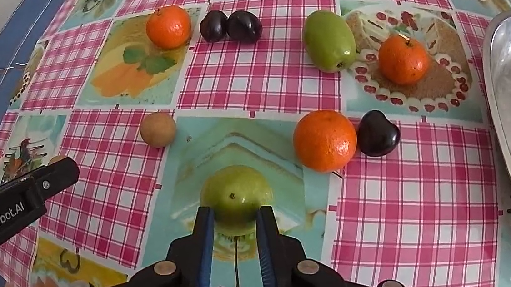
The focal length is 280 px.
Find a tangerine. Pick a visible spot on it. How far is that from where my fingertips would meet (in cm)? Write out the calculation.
Where the fingertips would meet: pixel (233, 220), depth ≈ 12.9 cm
Tangerine: pixel (324, 137), depth ≈ 14.2 cm
Ahead = object depth − fingertip depth = 14.2 − 12.9 = 1.3 cm
Right of the fingertips ≈ 4.8 cm
Down from the fingertips ≈ -4.0 cm
Distance = √(ahead² + right² + down²) = √(1.3² + 4.8² + (-4.0)²) = 6.4 cm
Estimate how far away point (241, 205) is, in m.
0.126
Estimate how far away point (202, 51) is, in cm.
23.0
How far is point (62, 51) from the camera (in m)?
0.302
